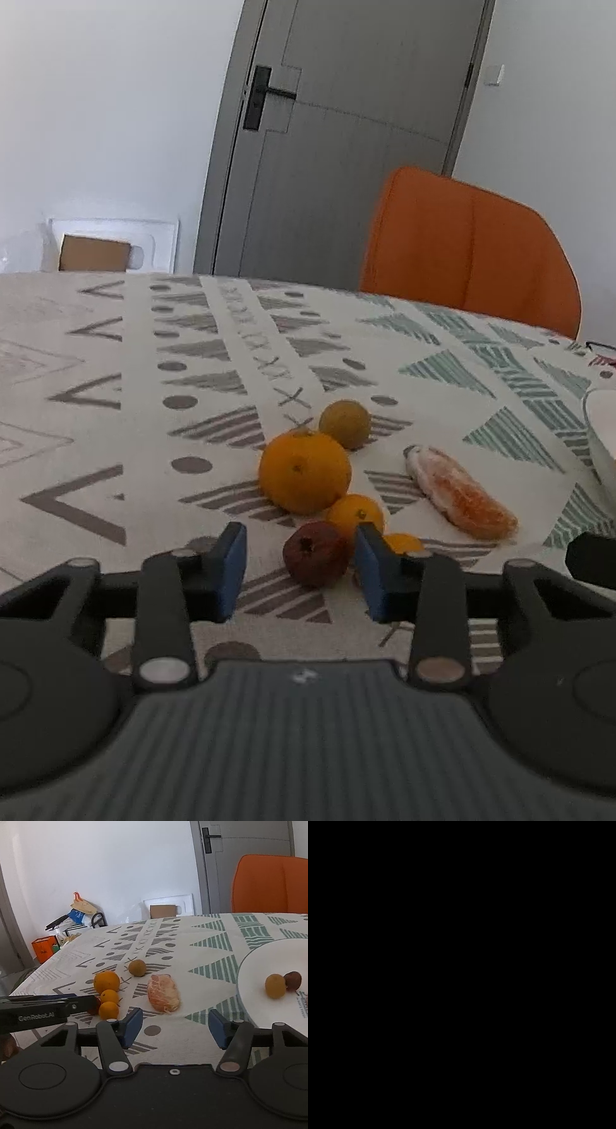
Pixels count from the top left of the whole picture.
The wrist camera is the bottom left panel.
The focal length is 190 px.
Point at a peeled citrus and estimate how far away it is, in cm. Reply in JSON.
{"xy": [163, 996], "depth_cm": 22.2}
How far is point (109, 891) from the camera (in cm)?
168.4
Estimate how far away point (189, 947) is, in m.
0.336
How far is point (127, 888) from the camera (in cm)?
164.7
